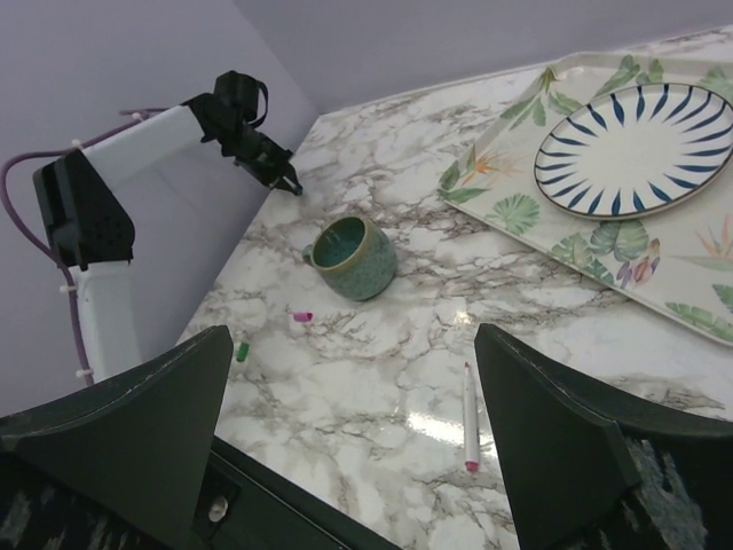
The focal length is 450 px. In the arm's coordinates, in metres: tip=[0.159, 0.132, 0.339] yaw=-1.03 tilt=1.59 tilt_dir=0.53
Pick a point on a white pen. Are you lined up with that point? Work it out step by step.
White pen: at (470, 384)
Spot straight below the gripper: (577, 528)
Error right in the image ≈ -0.066 m
Error up in the image ≈ 0.145 m
Image right, in the arm's axes = (cos(yaw), sin(yaw)) = (cos(-1.03), sin(-1.03)) = (0.515, -0.857)
Image up, in the arm's axes = (-sin(yaw), cos(yaw)) = (0.857, 0.515)
Move = error right * image right + error up * image up = -0.066 * (0.515, -0.857) + 0.145 * (0.857, 0.515) = (0.090, 0.131) m
Goal = tip + move = (0.159, 0.132) + (0.090, 0.131) = (0.249, 0.263) m
Length of the move = sqrt(0.090^2 + 0.131^2) = 0.159 m
Lined up (within 0.02 m)? 0.159 >= 0.02, so no
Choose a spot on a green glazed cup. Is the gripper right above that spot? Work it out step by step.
Green glazed cup: at (364, 269)
Spot straight below the gripper: (577, 528)
Error right in the image ≈ -0.158 m
Error up in the image ≈ 0.306 m
Image right, in the arm's axes = (cos(yaw), sin(yaw)) = (cos(-1.03), sin(-1.03)) = (0.515, -0.857)
Image up, in the arm's axes = (-sin(yaw), cos(yaw)) = (0.857, 0.515)
Move = error right * image right + error up * image up = -0.158 * (0.515, -0.857) + 0.306 * (0.857, 0.515) = (0.181, 0.293) m
Goal = tip + move = (0.159, 0.132) + (0.181, 0.293) = (0.340, 0.425) m
Length of the move = sqrt(0.181^2 + 0.293^2) = 0.344 m
Lined up (within 0.02 m)? 0.344 >= 0.02, so no
